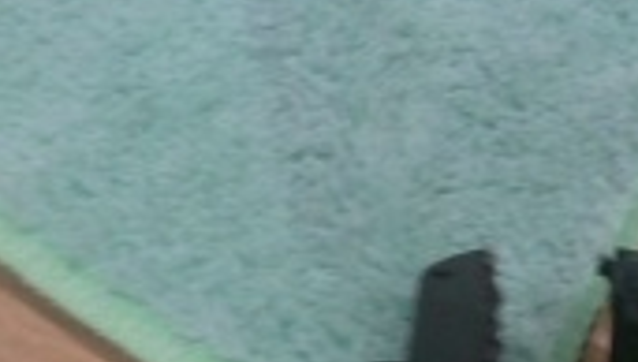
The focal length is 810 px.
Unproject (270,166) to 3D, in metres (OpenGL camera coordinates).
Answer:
(-0.006, 0.002, -0.121)

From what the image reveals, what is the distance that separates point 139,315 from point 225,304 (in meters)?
0.03

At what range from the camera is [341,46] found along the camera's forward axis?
13.8 centimetres

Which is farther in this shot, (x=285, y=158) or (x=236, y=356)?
(x=285, y=158)

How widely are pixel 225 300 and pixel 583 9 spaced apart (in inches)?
3.13

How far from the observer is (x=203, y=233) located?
11.4 cm

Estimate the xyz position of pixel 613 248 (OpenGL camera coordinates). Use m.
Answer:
(0.038, -0.008, -0.100)

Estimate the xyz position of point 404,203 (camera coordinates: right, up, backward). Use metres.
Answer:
(0.012, -0.003, -0.112)

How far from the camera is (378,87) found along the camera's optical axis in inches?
5.09

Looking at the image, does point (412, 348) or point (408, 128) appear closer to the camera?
point (412, 348)

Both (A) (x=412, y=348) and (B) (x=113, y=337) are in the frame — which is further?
(B) (x=113, y=337)

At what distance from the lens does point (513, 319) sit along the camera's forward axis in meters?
0.10

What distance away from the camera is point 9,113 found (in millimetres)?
145

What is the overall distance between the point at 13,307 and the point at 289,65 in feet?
0.18

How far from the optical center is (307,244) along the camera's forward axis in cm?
10.9

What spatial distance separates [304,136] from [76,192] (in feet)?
0.13

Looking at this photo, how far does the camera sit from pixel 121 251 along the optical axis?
0.384 ft

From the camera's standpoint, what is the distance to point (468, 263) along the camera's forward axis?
9.4cm

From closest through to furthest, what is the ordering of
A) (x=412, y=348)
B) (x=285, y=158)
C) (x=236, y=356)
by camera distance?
(x=412, y=348), (x=236, y=356), (x=285, y=158)

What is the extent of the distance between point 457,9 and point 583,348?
0.07 m

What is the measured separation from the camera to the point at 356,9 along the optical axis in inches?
5.67

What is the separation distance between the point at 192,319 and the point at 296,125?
3.5 centimetres

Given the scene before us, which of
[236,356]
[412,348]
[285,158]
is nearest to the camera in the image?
[412,348]
